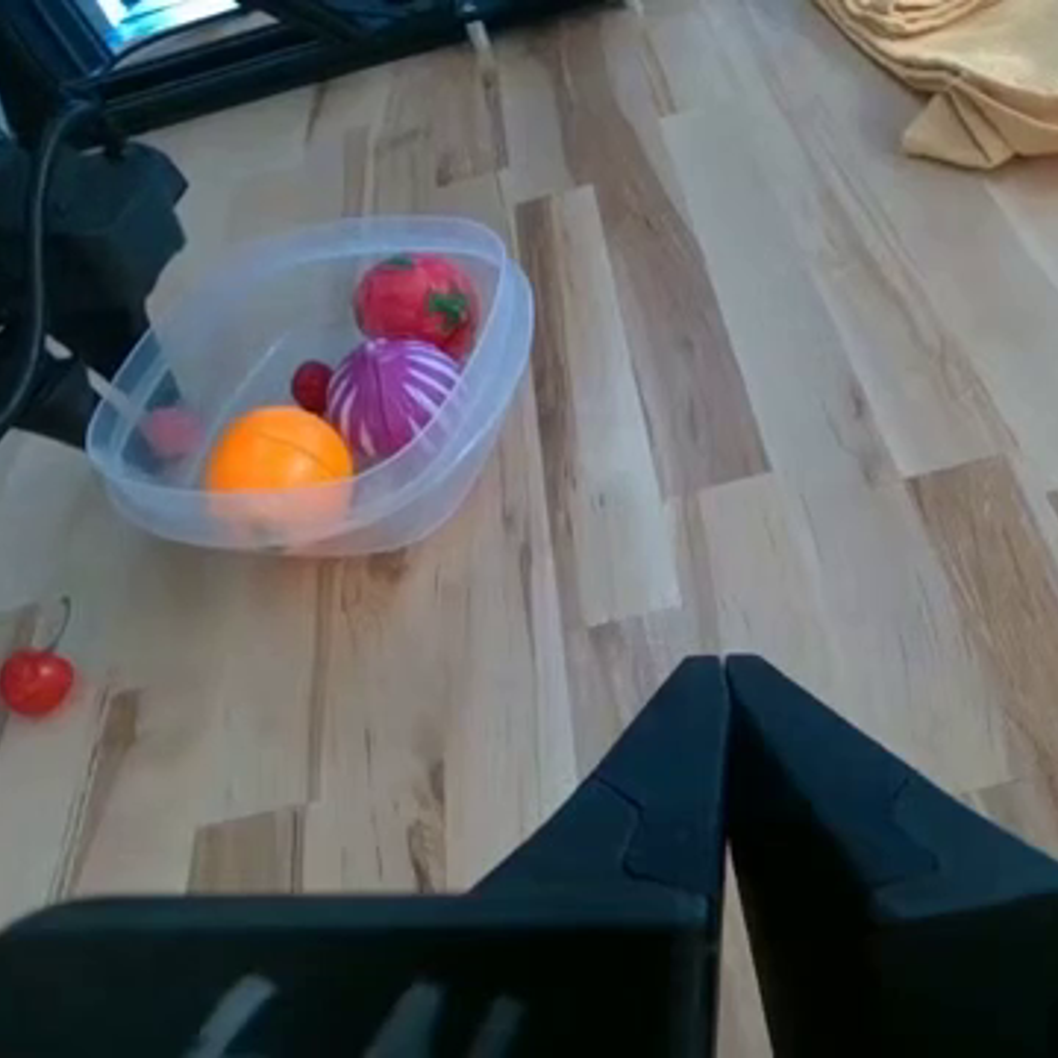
<question>After spinning the image a half circle, would the small cherry at pixel (x=39, y=674) lie left or right of centre?</question>
<answer>right</answer>
<question>If the picture were mirrored vertically, on which side of the small cherry at pixel (x=39, y=674) would the red fruit at pixel (x=418, y=304) show up, right or left?</question>
<answer>right</answer>
<question>Suppose the image is mirrored so that its left and right trade places. Is the container at pixel (x=260, y=321) then on the left or right side?</question>
<answer>right</answer>
